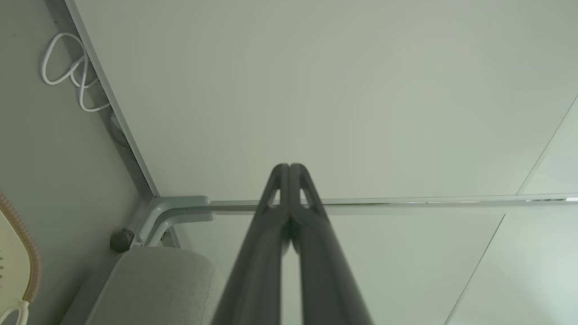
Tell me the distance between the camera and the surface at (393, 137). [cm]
75.1 cm.
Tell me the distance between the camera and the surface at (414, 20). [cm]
56.9 cm.
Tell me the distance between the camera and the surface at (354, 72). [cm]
64.2 cm.
